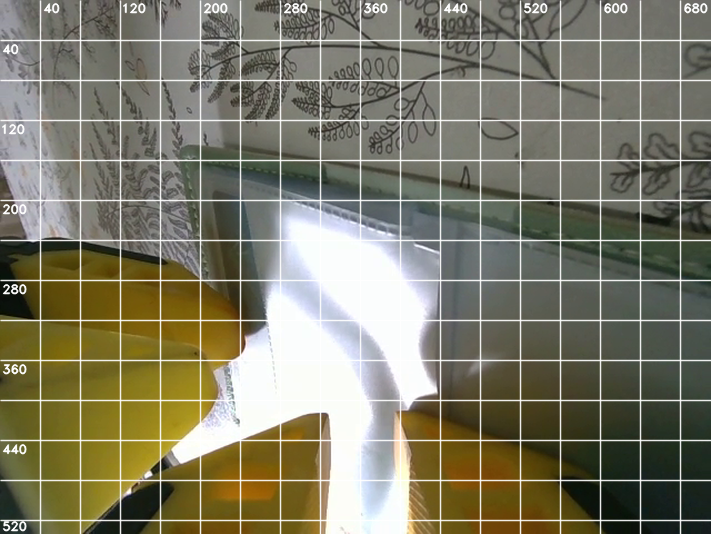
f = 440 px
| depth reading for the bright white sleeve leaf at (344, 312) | 10.1 centimetres. |
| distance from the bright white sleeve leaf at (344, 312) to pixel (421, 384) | 2.4 centimetres. |
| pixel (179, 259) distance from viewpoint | 17.5 centimetres. |
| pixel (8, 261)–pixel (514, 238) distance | 12.8 centimetres. |
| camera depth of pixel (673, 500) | 6.1 centimetres. |
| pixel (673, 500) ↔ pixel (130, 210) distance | 21.4 centimetres. |
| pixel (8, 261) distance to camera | 11.5 centimetres. |
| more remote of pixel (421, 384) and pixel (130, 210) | Pixel (130, 210). |
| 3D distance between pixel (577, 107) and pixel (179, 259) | 15.7 centimetres. |
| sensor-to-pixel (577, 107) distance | 5.7 centimetres. |
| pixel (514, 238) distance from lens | 6.6 centimetres. |
